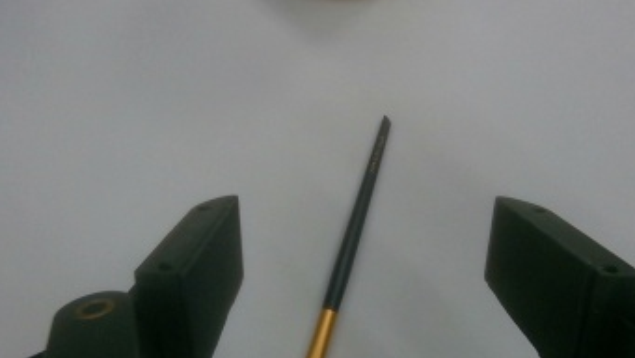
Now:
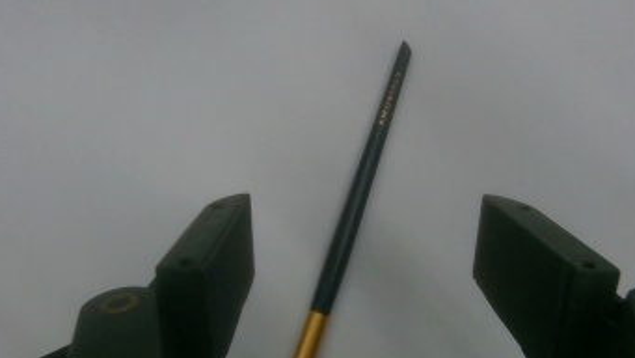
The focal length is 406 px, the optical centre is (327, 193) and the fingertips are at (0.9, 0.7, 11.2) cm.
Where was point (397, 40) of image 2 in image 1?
[380, 114]
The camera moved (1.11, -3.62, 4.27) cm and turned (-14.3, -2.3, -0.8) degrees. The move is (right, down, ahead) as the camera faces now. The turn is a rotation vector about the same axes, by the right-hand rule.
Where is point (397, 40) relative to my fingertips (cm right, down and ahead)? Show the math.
Match in image 1: (380, 114)
Lens distortion: small
With the camera's turn undone = (380, 114) rotated by (14.3, 2.3, 0.8) degrees = (404, 1)
Disparity in y = 1 - 40 = -39 px
Pixels from centre = 1 - 193 = -192 px
Depth = (focal length * move down - pixels from centre * move ahead) / disparity = (406 * (-3.62) - (-192) * 4.27) / (-39) = (-1469.72 - (-819.84)) / (-39) = -649.88 / (-39) = 16.7 cm
Right of the camera = (x - centre x) * depth / focal length = (397 - 327) * 16.7 / 406 = 2.9 cm
Down from the camera = (y - centre y) * depth / focal length = (40 - 193) * 16.7 / 406 = -6.3 cm
From the fingertips = (right, down, depth) - fingertips = (2.9, -6.3, 16.7) - (0.9, 0.7, 11.2) = (2.0, -7.0, 5.5) cm
Would the fingertips close on that exact spot? no
